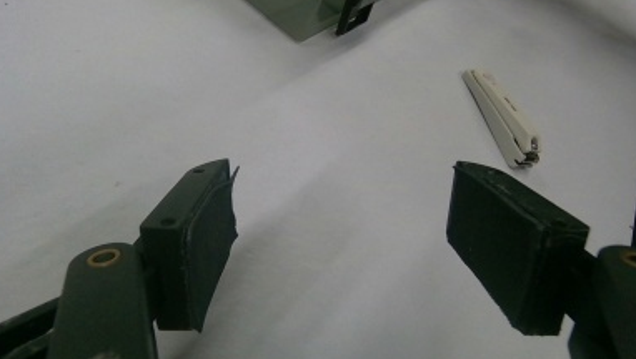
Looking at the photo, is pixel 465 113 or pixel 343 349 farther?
pixel 465 113

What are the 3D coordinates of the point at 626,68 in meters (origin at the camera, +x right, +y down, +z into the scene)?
(0.261, -0.094, 0.314)

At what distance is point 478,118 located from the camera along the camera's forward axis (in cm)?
21.0

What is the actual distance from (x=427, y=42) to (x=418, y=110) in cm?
6.7

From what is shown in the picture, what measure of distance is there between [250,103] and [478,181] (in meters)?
0.106

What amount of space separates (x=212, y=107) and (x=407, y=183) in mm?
93

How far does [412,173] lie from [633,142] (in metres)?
0.191

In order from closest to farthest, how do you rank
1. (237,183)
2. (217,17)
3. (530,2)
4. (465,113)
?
(237,183), (217,17), (465,113), (530,2)

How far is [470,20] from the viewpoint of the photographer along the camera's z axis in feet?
0.889

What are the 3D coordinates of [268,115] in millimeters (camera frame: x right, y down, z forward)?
(-22, -29, 161)

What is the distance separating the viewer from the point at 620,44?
33.9 cm

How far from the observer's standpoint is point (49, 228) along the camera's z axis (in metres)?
0.108

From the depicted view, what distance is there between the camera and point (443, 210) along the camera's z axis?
0.165 m

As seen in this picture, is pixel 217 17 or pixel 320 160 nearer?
pixel 320 160

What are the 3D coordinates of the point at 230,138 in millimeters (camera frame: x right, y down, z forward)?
(-36, -17, 148)

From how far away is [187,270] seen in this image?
6.4 cm

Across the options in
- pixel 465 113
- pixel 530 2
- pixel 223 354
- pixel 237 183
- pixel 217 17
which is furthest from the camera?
pixel 530 2

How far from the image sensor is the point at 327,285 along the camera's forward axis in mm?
129

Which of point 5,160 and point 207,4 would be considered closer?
point 5,160

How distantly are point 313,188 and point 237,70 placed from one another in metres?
0.069

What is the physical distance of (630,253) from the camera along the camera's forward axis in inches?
2.64

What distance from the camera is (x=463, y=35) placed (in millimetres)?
256

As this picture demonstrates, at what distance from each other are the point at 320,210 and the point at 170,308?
0.276 feet
